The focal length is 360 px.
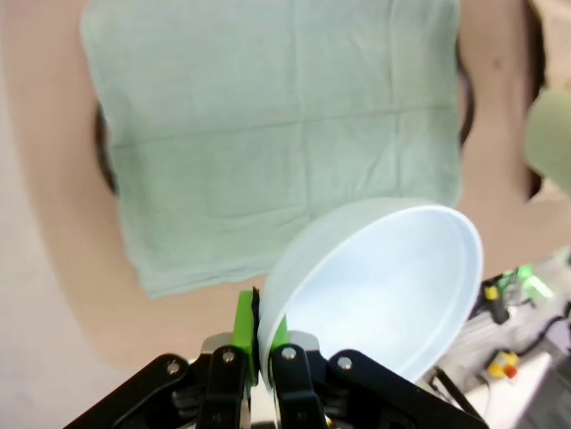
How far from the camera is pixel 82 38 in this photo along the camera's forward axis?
0.893 feet

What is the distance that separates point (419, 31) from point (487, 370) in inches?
38.68

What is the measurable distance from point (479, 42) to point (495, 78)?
57mm

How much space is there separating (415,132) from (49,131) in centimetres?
41.8

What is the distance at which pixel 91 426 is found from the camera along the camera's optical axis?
74 millimetres

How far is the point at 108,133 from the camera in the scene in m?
0.312

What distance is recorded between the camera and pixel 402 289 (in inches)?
6.73

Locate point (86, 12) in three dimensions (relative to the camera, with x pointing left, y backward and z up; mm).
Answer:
(201, -279, 204)

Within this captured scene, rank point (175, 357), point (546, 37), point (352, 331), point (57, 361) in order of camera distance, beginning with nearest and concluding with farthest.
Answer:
point (175, 357) < point (352, 331) < point (546, 37) < point (57, 361)

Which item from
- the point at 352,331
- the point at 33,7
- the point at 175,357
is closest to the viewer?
the point at 175,357

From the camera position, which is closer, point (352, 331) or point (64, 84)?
point (352, 331)

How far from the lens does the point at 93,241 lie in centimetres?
37.0

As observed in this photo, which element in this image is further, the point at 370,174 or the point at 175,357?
the point at 370,174

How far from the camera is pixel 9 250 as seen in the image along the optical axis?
1.047 meters

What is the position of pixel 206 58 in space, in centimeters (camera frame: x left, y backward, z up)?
(7.9, -32.7, 15.6)

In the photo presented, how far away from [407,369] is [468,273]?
0.062 meters

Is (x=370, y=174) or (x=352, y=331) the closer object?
(x=352, y=331)

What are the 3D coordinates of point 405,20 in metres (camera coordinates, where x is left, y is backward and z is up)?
(-0.137, -0.350, 0.222)

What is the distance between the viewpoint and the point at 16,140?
309mm

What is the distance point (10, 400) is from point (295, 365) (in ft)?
6.829

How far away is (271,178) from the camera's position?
0.386 meters

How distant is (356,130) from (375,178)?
6.4 cm

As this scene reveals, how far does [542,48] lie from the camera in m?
0.404
